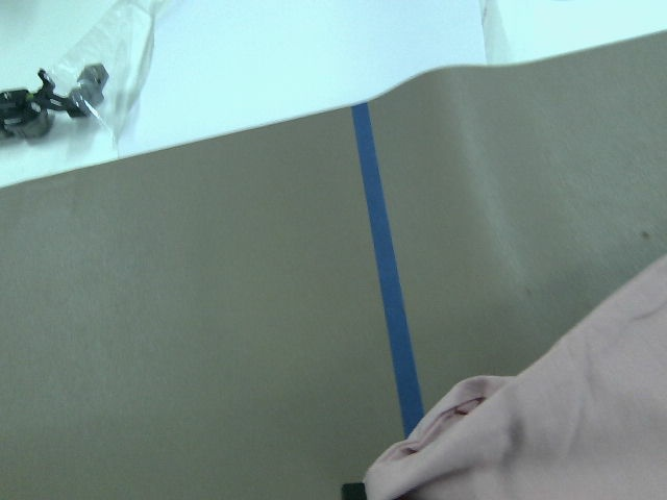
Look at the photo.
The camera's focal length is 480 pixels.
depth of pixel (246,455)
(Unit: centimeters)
22.4 centimeters.
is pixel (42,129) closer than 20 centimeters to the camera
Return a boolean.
False
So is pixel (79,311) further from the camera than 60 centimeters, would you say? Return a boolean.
False
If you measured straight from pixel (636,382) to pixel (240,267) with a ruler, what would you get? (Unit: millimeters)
194 millimeters.
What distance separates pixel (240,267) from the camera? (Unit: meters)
0.265 meters.
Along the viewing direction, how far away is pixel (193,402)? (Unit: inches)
9.4 inches.
